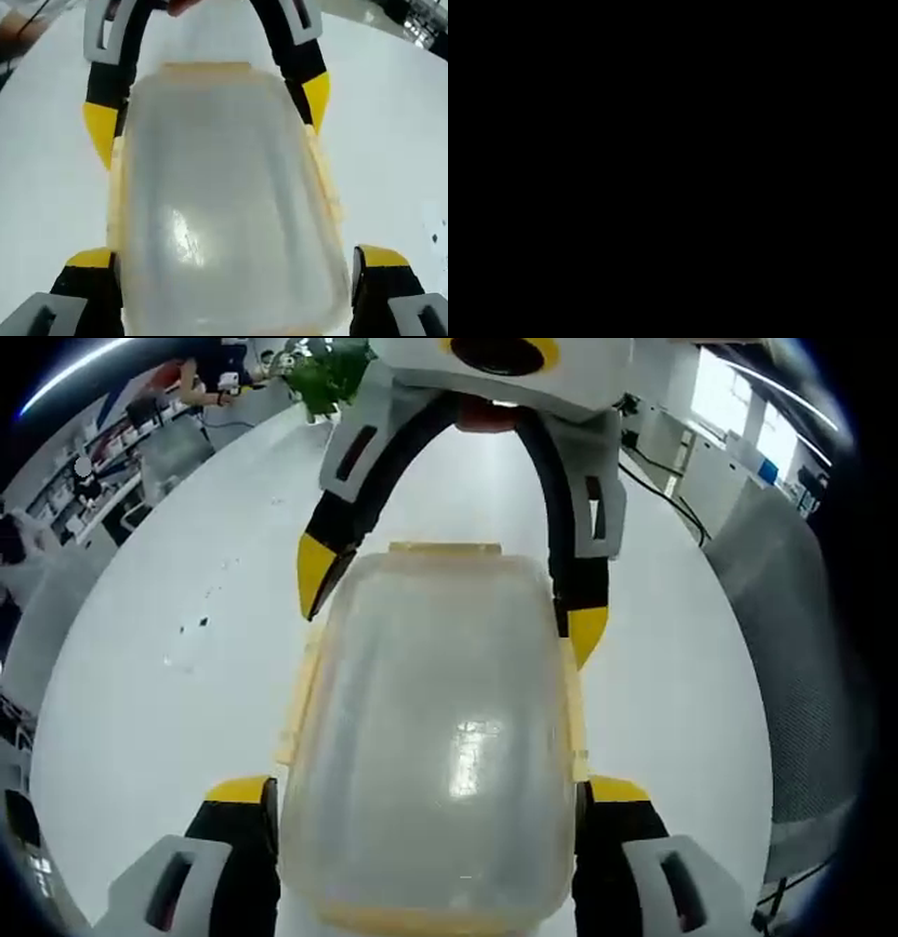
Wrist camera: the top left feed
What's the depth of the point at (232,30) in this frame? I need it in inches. 12.1 inches
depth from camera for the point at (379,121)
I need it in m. 0.251 meters
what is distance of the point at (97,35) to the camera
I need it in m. 0.091 meters
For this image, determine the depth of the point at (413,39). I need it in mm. 2417 millimeters
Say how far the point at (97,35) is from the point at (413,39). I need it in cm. 452.3 centimeters
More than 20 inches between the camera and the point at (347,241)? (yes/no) no
